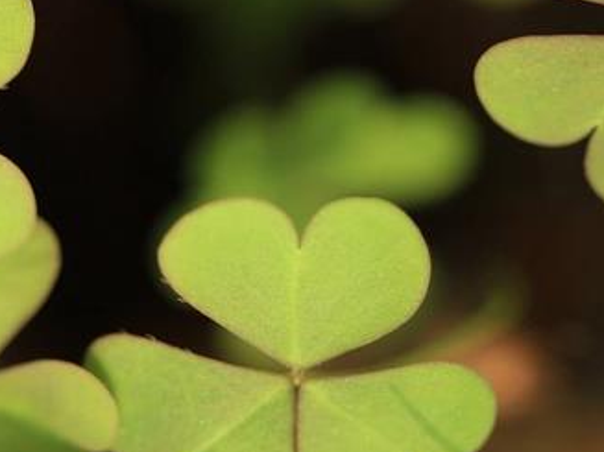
Input: From end to end, how long is the green leaflet at pixel [300, 273] in centimeters?
Output: 1.1
Input: As seen in the photo, which lies farther from the camera: the green leaflet at pixel [300, 273] or the shamrock at pixel [337, 146]?
Output: shamrock
Input: Next, the distance between the shamrock at pixel [337, 146] and the green leaflet at pixel [300, 273]. (Unit: centimeters)
Output: 3.9
Input: What's the end-to-end length of the shamrock at pixel [337, 146] in centimeters?
Output: 1.7
